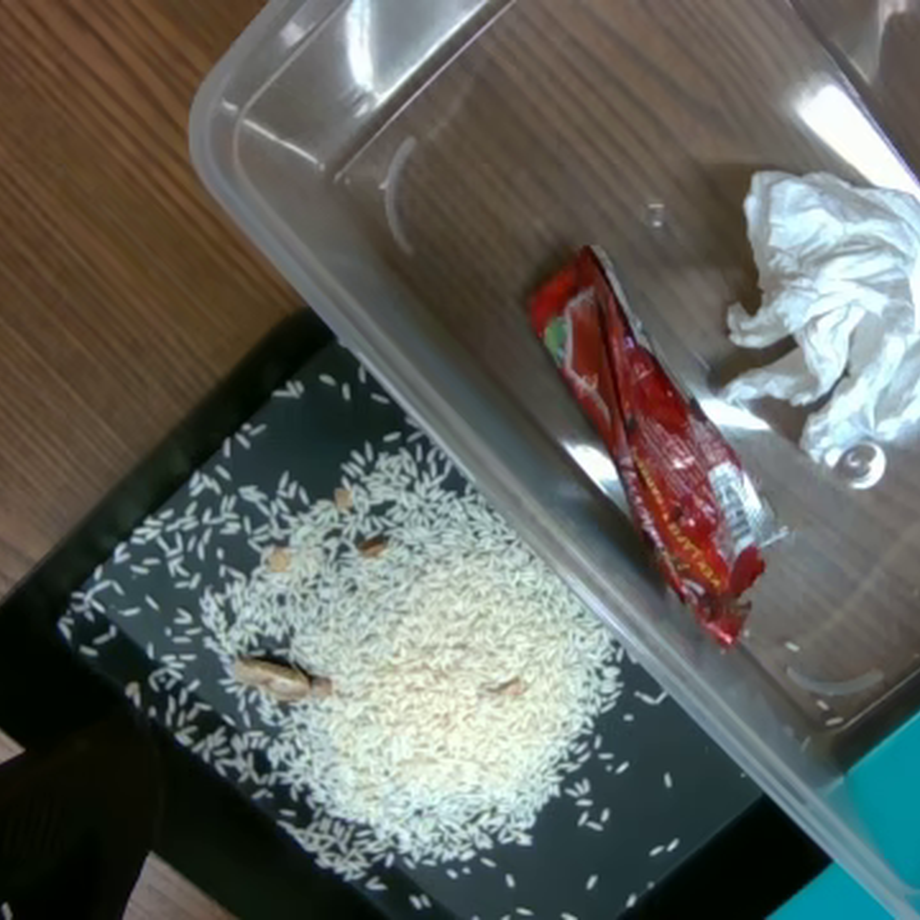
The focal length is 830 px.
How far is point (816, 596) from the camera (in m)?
0.324
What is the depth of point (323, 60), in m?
0.231
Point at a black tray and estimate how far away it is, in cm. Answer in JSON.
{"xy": [42, 691], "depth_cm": 29.4}
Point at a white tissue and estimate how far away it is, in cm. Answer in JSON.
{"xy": [900, 305], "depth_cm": 24.5}
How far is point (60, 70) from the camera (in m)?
0.270
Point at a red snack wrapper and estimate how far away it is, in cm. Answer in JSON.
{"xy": [701, 514], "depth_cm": 28.3}
